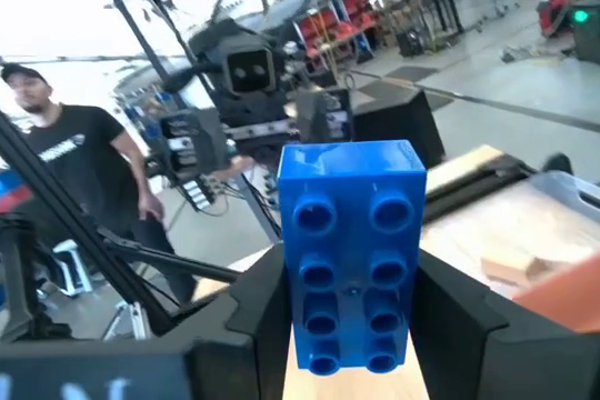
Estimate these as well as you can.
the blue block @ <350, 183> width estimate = 31 millimetres
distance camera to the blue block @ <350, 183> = 77 millimetres
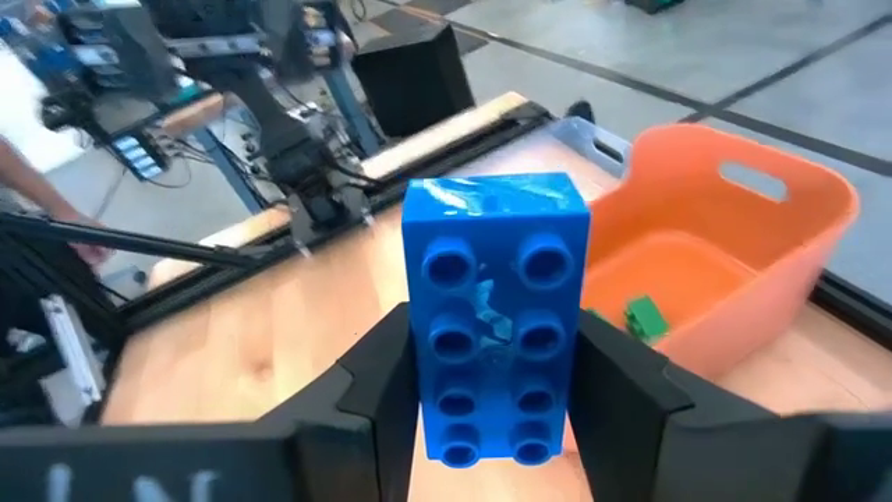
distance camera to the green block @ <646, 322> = 360 millimetres
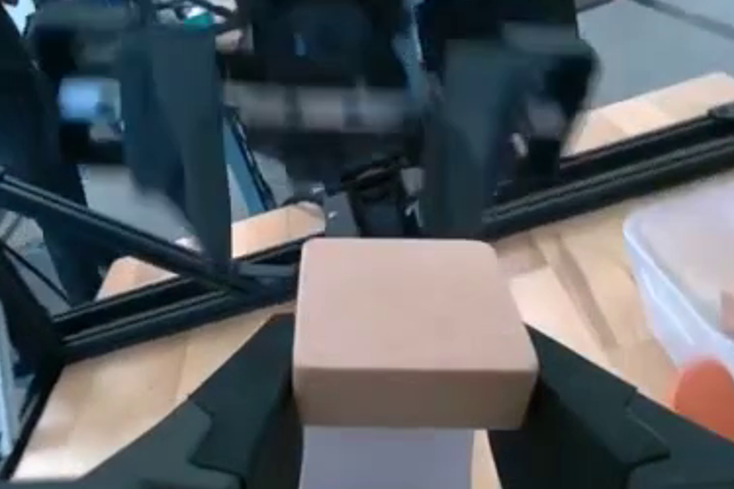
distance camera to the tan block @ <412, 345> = 83 millimetres
